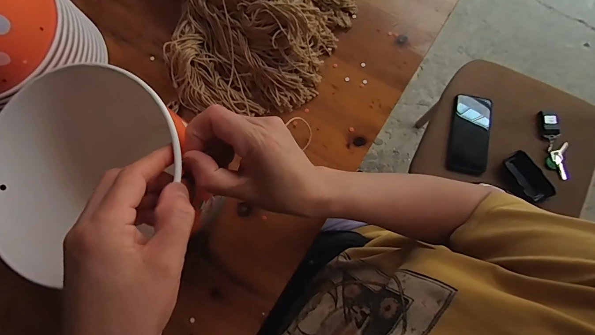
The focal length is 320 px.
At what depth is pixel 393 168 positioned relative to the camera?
1.08m

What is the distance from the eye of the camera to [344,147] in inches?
15.05

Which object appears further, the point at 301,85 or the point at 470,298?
the point at 301,85

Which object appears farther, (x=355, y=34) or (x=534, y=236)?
(x=355, y=34)

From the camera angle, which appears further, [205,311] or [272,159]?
[205,311]

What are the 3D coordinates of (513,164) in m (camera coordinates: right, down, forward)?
(0.439, -0.006, 0.645)

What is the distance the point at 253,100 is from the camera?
1.272ft

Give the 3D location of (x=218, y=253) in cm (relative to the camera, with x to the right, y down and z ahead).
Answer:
(-9.0, 9.8, 35.9)

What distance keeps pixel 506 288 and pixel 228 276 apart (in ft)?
0.87

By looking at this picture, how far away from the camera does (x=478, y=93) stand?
27.21 inches

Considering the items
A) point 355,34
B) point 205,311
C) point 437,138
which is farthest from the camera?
point 437,138

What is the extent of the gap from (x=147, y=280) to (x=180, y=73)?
262mm

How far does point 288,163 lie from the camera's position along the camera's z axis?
0.24 m

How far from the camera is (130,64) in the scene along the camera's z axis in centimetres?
39.9

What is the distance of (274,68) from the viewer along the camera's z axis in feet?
1.22

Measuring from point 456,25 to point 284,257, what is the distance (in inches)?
46.79

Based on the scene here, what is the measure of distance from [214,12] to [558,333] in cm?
41.5

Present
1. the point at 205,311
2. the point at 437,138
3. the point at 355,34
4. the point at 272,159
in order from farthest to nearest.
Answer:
the point at 437,138 → the point at 355,34 → the point at 205,311 → the point at 272,159

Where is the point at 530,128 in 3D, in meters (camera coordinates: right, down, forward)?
(0.495, -0.082, 0.671)

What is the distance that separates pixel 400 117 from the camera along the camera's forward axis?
3.671 ft

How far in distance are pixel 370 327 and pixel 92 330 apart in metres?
0.21

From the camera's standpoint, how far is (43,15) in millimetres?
303

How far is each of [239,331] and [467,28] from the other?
4.167ft
